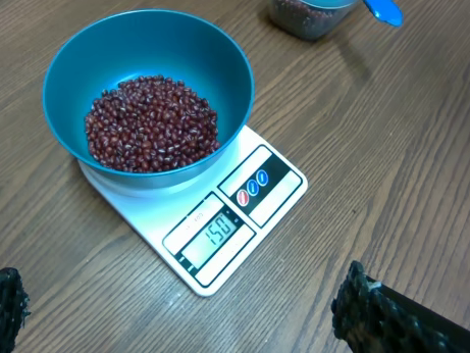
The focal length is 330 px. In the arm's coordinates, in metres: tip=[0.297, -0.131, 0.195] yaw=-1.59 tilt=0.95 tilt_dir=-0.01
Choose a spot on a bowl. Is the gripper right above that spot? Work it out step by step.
Bowl: at (196, 56)
Where the gripper would land: (186, 326)
Error right in the picture ≈ 0.007 m
Error up in the picture ≈ 0.234 m
Picture right, in the arm's axes = (cos(yaw), sin(yaw)) = (cos(-1.59), sin(-1.59)) = (-0.019, -1.000)
Picture up, in the arm's axes = (-sin(yaw), cos(yaw)) = (1.000, -0.019)
Move = error right × picture right + error up × picture up = 0.007 × (-0.019, -1.000) + 0.234 × (1.000, -0.019) = (0.234, -0.011) m
Target = tip + move = (0.297, -0.131) + (0.234, -0.011) = (0.531, -0.142) m
Distance to move = √(0.234² + (-0.011)²) = 0.234 m
Lined up (within 0.02 m)? 0.234 ≥ 0.02, so no
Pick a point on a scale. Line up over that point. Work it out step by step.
Scale: at (273, 180)
Where the gripper would land: (186, 326)
Error right in the picture ≈ 0.083 m
Error up in the picture ≈ 0.129 m
Picture right, in the arm's axes = (cos(yaw), sin(yaw)) = (cos(-1.59), sin(-1.59)) = (-0.019, -1.000)
Picture up, in the arm's axes = (-sin(yaw), cos(yaw)) = (1.000, -0.019)
Move = error right × picture right + error up × picture up = 0.083 × (-0.019, -1.000) + 0.129 × (1.000, -0.019) = (0.127, -0.085) m
Target = tip + move = (0.297, -0.131) + (0.127, -0.085) = (0.424, -0.216) m
Distance to move = √(0.127² + (-0.085)²) = 0.153 m
Lined up before the move (within 0.02 m)? 0.153 ≥ 0.02, so no
